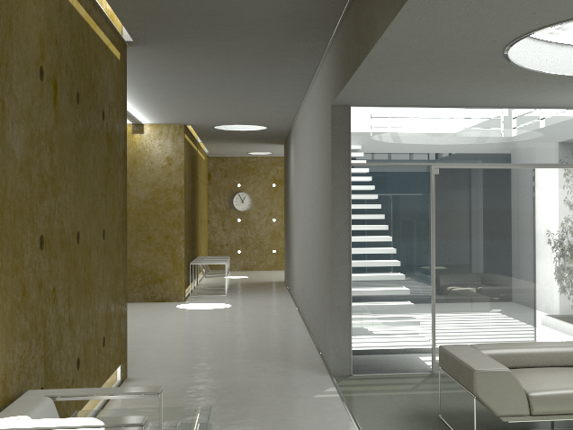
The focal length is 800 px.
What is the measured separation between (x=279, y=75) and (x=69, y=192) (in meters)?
4.60

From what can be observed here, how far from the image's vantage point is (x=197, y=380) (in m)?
7.85

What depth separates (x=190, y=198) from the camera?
16460 mm

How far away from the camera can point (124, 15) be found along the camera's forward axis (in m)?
6.87

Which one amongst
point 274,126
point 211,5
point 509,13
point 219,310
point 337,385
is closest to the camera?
point 509,13

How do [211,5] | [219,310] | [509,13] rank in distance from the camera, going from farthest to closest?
1. [219,310]
2. [211,5]
3. [509,13]

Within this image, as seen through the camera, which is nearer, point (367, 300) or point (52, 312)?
point (52, 312)

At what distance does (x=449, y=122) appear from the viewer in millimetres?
8011

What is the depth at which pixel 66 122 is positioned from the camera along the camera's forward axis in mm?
5471

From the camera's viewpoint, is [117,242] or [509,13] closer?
[509,13]

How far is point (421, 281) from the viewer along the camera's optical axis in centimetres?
800

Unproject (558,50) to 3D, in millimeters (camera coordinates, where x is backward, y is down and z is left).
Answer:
(-6050, -1279, -2112)

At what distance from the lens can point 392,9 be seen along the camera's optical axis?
14.6 feet

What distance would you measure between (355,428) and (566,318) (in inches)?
125

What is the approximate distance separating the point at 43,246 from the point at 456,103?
442cm

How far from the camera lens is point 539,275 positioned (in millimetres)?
8007

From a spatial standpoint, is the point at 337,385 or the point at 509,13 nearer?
the point at 509,13

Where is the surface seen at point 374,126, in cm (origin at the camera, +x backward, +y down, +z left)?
(-797, -89, -89)

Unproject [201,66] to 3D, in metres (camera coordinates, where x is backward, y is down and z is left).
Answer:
(-9.15, -1.69, 0.95)

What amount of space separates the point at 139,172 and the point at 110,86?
25.9 feet

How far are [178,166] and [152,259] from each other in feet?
5.83

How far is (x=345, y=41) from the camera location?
6.68 metres

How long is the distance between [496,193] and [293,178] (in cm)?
732
